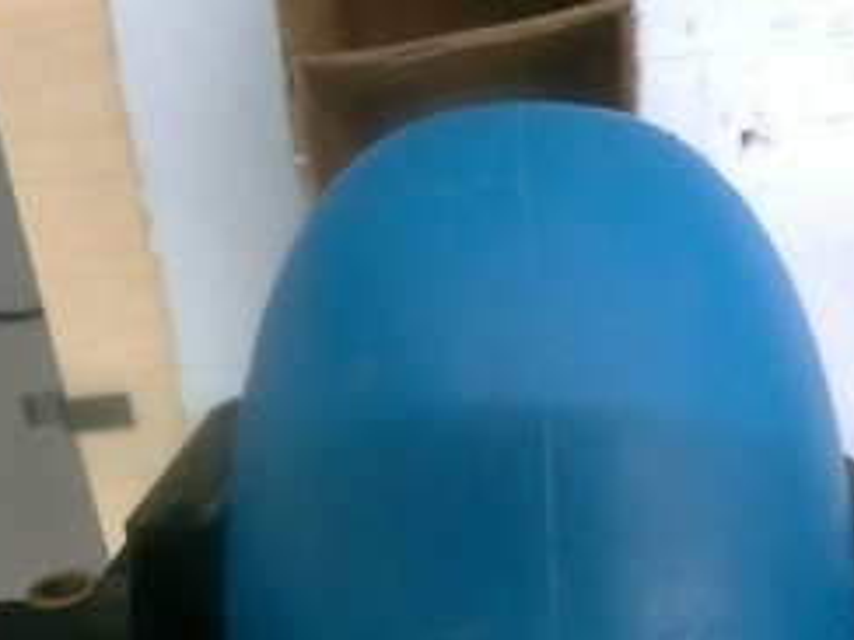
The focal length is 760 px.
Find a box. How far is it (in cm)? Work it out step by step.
Position in the image: (390, 61)
Edge pixels: (292, 100), (636, 58)
Size in pixels = sqrt((636 - 292)^2 + (100 - 58)^2) = 347 px
True size: about 9.9 cm
Distance = focal length * true size / size in pixels = 760 * 9.9 / 347 = 21.7 cm
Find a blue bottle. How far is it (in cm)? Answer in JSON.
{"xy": [540, 498], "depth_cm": 6.6}
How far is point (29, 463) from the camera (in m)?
1.20
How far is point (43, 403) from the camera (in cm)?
48.4
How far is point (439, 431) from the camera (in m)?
0.07
